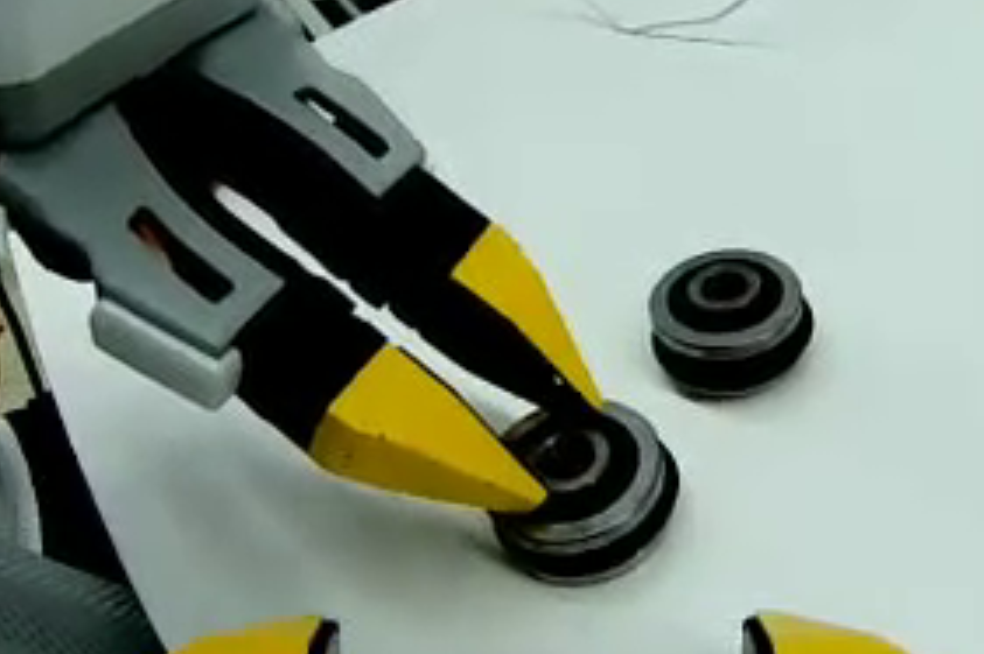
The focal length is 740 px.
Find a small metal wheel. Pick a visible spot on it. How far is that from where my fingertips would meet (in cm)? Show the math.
Where the fingertips would meet: at (561, 613), depth ≈ 12.5 cm
Small metal wheel: at (730, 320), depth ≈ 18.6 cm
Forward = object depth - fingertip depth = 18.6 - 12.5 = 6.1 cm
Right of the fingertips ≈ 4.5 cm
Down from the fingertips ≈ -5.0 cm
Straight-line distance = sqrt(forward^2 + right^2 + down^2) = sqrt(6.1^2 + 4.5^2 + (-5.0)^2) = 9.1 cm
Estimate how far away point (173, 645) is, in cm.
16.1
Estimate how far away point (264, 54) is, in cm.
16.4
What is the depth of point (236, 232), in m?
0.141
